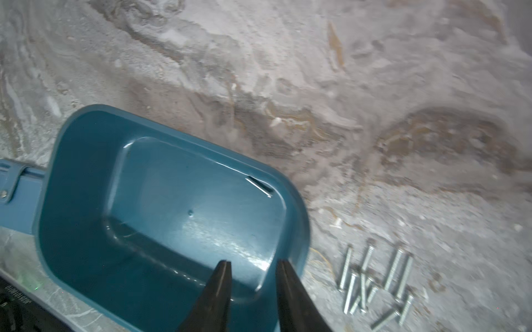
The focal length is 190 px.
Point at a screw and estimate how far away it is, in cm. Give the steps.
Location: (350, 248)
Endpoints: (340, 291), (351, 245)
Span in the image = sqrt((351 - 340)^2 + (291 - 245)^2) = 47 px
True span: about 4.6 cm
Depth = focal length * true span / span in the image = 190 * 4.6 / 47 = 18.6 cm
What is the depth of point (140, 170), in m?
0.230
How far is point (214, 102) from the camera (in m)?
0.218
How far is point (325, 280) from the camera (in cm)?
19.7
